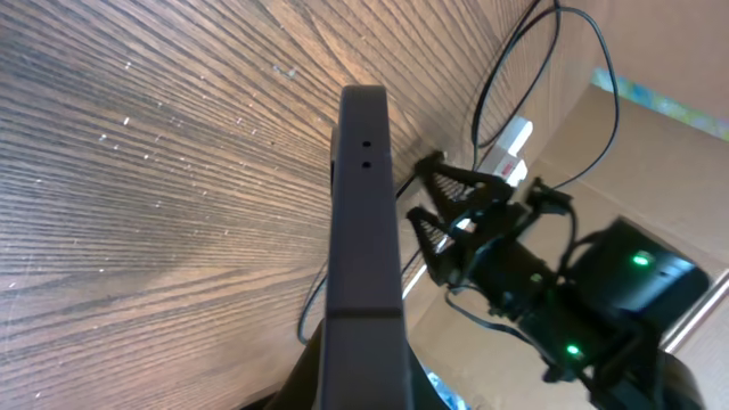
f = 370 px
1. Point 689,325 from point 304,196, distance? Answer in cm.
90.3 cm.
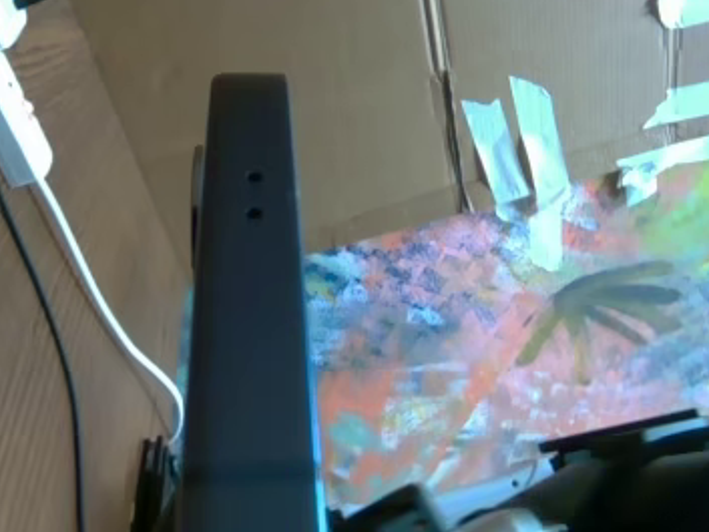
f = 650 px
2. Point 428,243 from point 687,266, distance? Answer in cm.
44.4 cm.
